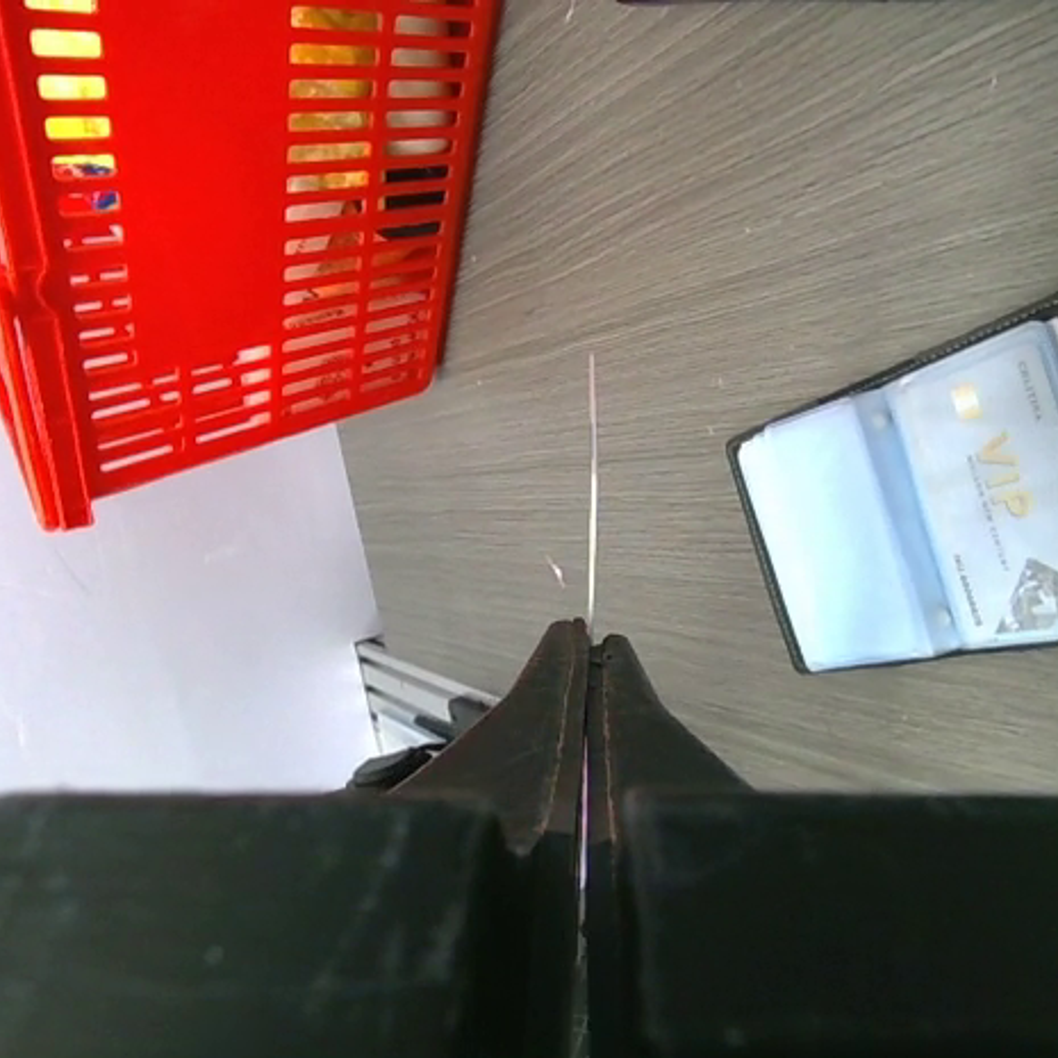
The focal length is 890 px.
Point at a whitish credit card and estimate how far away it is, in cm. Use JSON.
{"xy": [1018, 535], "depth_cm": 27.7}
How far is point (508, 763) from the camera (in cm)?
8.9
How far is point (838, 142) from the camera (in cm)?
30.2
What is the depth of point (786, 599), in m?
0.363
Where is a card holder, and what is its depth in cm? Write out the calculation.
Location: (961, 501)
Endpoints: (935, 351), (1032, 644)
Apparent size = sqrt((1032 - 935)**2 + (644 - 351)**2) = 309 px
Real size ~ 9.9 cm
Depth = focal length * real size / apparent size = 890 * 9.9 / 309 = 28.5 cm
